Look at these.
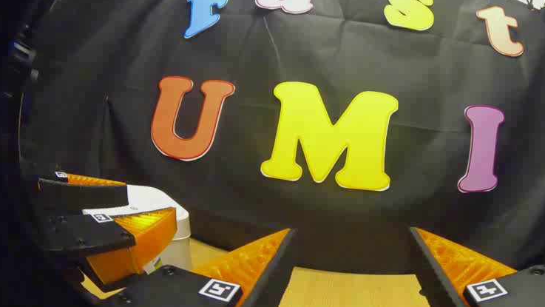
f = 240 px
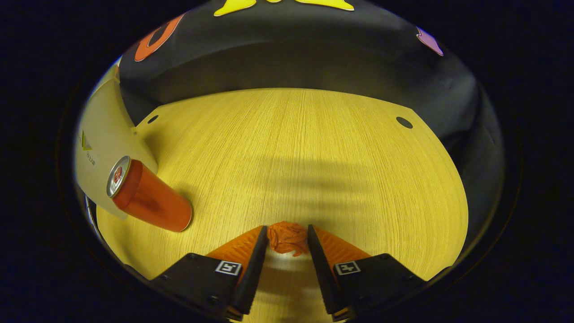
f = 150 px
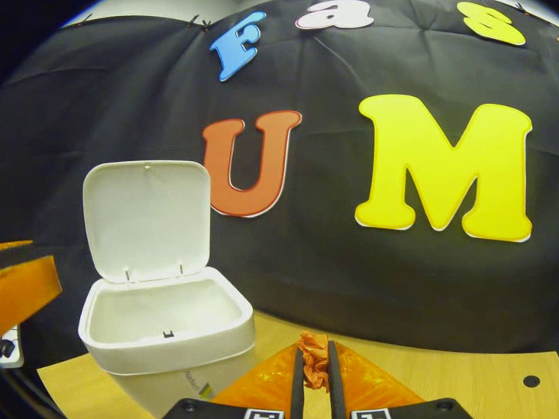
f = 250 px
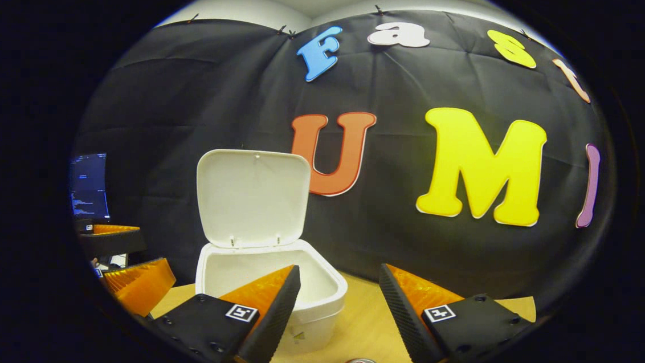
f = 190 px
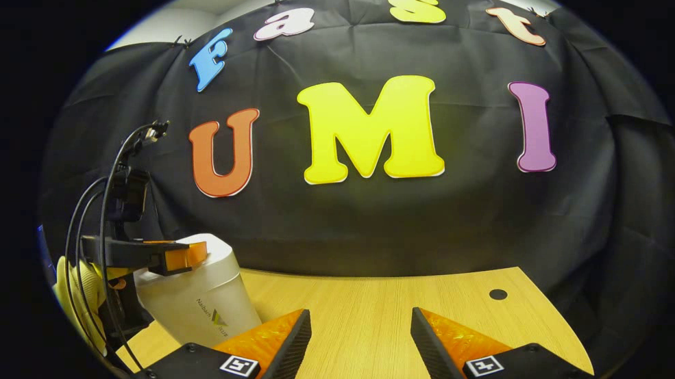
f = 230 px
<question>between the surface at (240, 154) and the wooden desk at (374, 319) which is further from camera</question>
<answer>surface at (240, 154)</answer>
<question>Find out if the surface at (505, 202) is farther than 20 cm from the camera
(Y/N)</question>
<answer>Y.</answer>
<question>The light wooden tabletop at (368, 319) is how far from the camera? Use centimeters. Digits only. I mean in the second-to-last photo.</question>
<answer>36.3</answer>
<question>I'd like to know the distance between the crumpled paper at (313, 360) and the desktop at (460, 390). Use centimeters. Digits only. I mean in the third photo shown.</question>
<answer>50.8</answer>
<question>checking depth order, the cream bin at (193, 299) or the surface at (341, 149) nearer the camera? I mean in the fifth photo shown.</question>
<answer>cream bin at (193, 299)</answer>
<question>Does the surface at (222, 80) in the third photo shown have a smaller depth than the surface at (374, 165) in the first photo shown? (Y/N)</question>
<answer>N.</answer>
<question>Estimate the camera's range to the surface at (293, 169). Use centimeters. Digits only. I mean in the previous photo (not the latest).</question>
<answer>33.4</answer>
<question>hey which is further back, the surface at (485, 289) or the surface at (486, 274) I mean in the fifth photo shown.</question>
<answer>surface at (486, 274)</answer>
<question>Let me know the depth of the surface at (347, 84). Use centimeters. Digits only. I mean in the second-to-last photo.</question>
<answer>58.0</answer>
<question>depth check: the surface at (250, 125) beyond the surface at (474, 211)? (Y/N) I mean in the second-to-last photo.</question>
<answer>Y.</answer>
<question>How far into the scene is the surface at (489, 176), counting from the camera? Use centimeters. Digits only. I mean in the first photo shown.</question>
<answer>50.3</answer>
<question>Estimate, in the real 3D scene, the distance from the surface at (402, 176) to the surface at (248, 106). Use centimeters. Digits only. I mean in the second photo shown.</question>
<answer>36.9</answer>
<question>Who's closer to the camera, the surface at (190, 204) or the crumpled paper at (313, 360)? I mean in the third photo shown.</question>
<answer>crumpled paper at (313, 360)</answer>
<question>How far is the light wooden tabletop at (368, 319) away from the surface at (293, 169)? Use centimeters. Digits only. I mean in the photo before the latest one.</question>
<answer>50.6</answer>
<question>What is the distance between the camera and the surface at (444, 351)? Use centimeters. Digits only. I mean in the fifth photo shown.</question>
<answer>6.6</answer>
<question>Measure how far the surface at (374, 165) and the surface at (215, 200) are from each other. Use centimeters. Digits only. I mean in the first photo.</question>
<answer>51.5</answer>
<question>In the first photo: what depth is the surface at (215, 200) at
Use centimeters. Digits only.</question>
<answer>74.9</answer>
